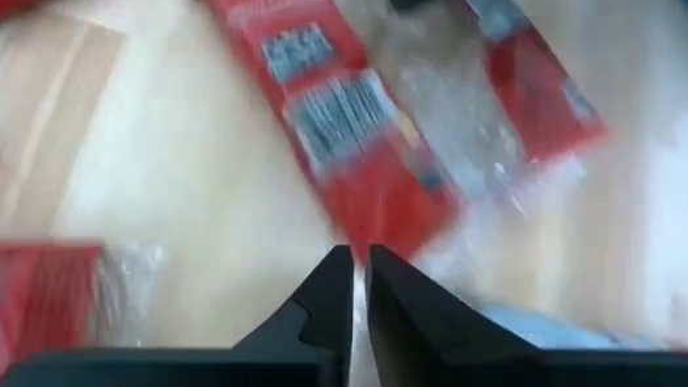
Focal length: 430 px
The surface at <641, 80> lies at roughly 20.7 cm from the camera.
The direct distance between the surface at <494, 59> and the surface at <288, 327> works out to 13.0 cm.
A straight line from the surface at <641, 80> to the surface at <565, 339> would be 13.2 cm long.
